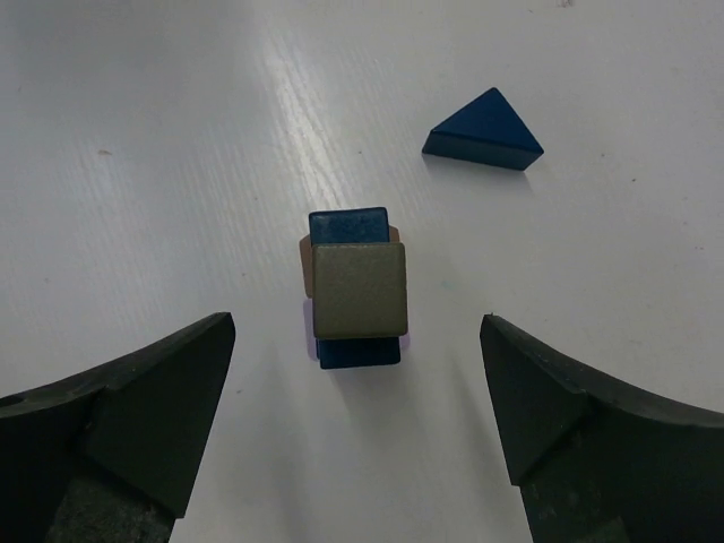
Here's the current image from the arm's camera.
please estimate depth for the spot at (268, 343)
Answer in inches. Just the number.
9.0

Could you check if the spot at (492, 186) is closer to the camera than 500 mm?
Yes

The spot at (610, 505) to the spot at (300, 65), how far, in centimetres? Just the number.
24.2

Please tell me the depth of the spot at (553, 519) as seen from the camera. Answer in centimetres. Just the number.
9.0

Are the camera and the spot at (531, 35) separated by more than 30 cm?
No

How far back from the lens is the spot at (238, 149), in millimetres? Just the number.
238

